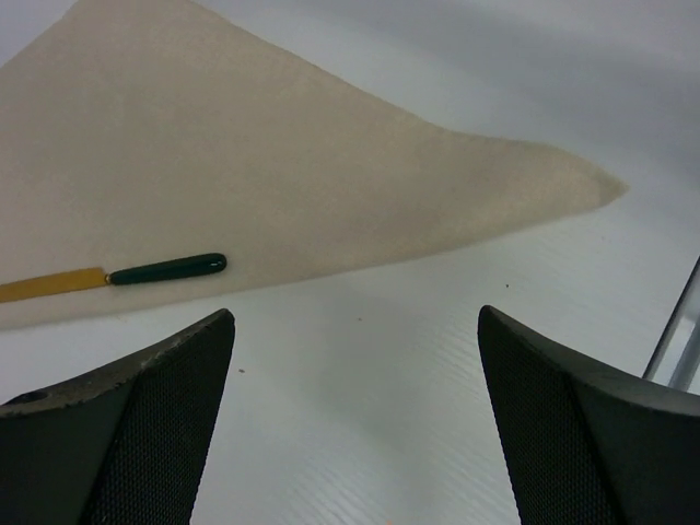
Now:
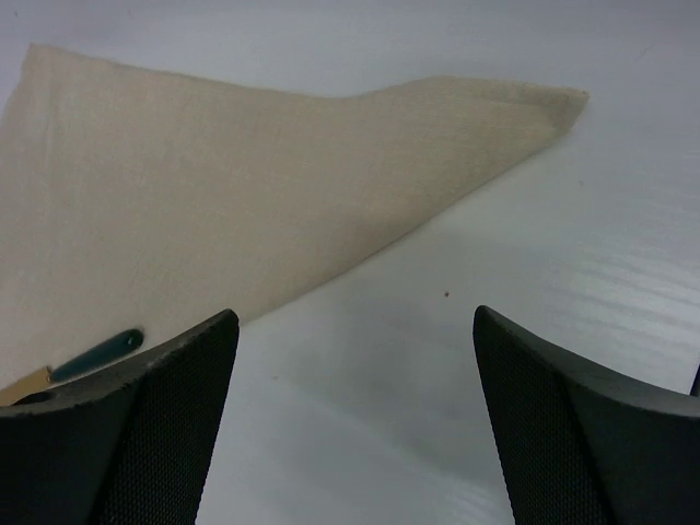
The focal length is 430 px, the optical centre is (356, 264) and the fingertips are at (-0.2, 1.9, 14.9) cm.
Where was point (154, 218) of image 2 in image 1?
[253, 166]
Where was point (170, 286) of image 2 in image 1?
[262, 227]
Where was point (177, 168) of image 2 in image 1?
[285, 132]
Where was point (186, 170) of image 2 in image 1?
[294, 136]
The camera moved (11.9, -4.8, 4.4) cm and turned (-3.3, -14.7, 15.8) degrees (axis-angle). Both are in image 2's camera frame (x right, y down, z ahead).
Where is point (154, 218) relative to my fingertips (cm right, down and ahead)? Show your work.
Same point in image 1: (253, 166)
Lens distortion: small
Without the rotation = (253, 166) rotated by (3.3, 14.7, -15.8) degrees = (338, 160)
Disparity in x = 338 − 154 = 184 px
Pixels from centre = 338 − 356 = -18 px
Depth = (focal length × move right − pixels from centre × move ahead) ÷ disparity = (430 × 11.9 − (-18) × 4.4) ÷ 184 = (5117 − (-79.2)) ÷ 184 = 5196.2 ÷ 184 = 28.2 cm
Right of the camera = (x − centre x) × depth ÷ focal length = (154 − 356) × 28.2 ÷ 430 = -13.2 cm
Down from the camera = (y − centre y) × depth ÷ focal length = (218 − 264) × 28.2 ÷ 430 = -3.0 cm
Offset = (right, down, depth) − fingertips = (-13.2, -3.0, 28.2) − (-0.2, 1.9, 14.9) = (-13.0, -4.9, 13.3) cm
Would the fingertips close on that exact spot? no
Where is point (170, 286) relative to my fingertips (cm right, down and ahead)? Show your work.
Same point in image 1: (262, 227)
Lens distortion: small
Without the rotation = (262, 227) rotated by (3.3, 14.7, -15.8) degrees = (363, 215)
Disparity in x = 363 − 170 = 193 px
Pixels from centre = 363 − 356 = 7 px
Depth = (focal length × move right − pixels from centre × move ahead) ÷ disparity = (430 × 11.9 − 7 × 4.4) ÷ 193 = (5117 − 30.8) ÷ 193 = 5086.2 ÷ 193 = 26.4 cm
Right of the camera = (x − centre x) × depth ÷ focal length = (170 − 356) × 26.4 ÷ 430 = -11.4 cm
Down from the camera = (y − centre y) × depth ÷ focal length = (286 − 264) × 26.4 ÷ 430 = 1.4 cm
Offset = (right, down, depth) − fingertips = (-11.4, 1.4, 26.4) − (-0.2, 1.9, 14.9) = (-11.2, -0.5, 11.5) cm
Would the fingertips close on that exact spot? no
